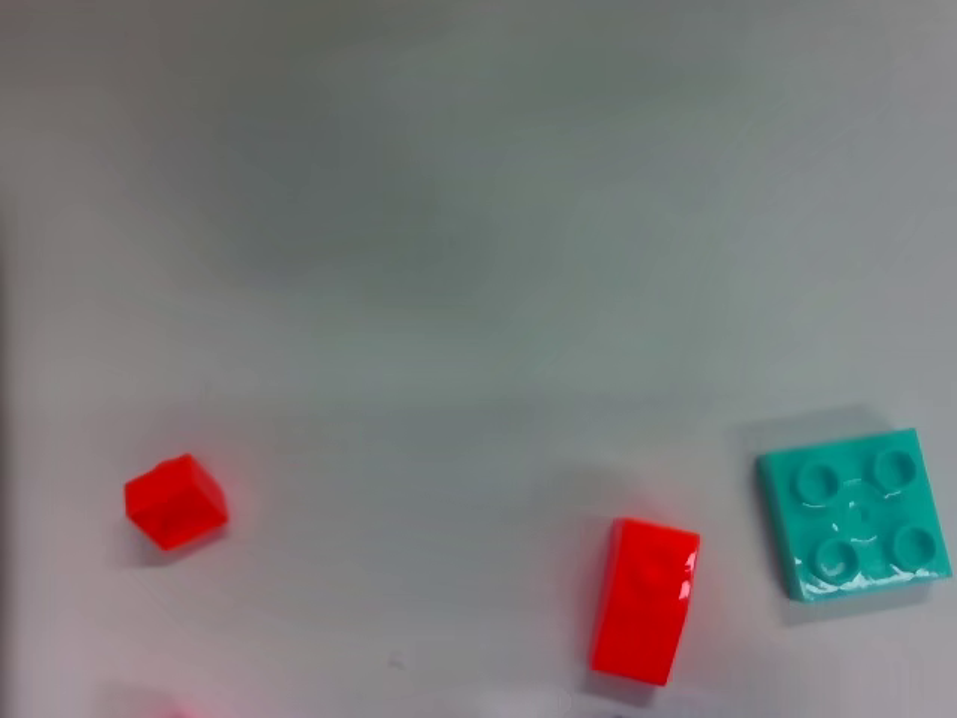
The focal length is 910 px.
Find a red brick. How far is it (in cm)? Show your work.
Pixel: (645, 600)
Endpoints: (630, 679), (657, 524)
Apparent size = √((657 − 630)² + (679 − 524)²) = 157 px
True size ≈ 3.3 cm
Distance from the camera = focal length × true size / apparent size = 910 × 3.3 / 157 = 19.1 cm
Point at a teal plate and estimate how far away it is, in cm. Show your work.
Pixel: (856, 512)
Endpoints: (837, 441), (867, 592)
Apparent size = √((867 − 837)² + (592 − 441)²) = 154 px
True size ≈ 3.1 cm
Distance from the camera = focal length × true size / apparent size = 910 × 3.1 / 154 = 18.3 cm
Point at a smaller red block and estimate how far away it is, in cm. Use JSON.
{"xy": [174, 500], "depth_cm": 19.2}
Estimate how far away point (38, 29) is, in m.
0.228
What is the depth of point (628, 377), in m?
0.206
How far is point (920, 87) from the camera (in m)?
0.212
